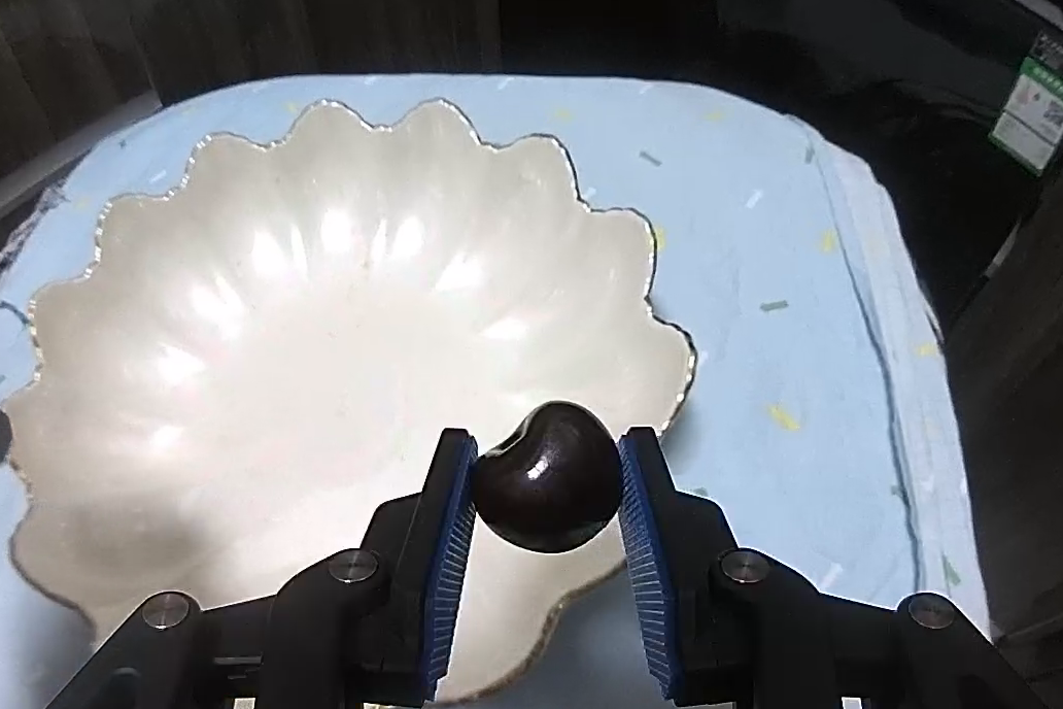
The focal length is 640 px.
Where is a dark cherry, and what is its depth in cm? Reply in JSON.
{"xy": [550, 483], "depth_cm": 10.7}
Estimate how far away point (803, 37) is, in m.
0.41
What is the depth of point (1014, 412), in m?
0.39
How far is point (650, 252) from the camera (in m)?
0.24
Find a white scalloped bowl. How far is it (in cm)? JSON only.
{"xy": [265, 348], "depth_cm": 28.6}
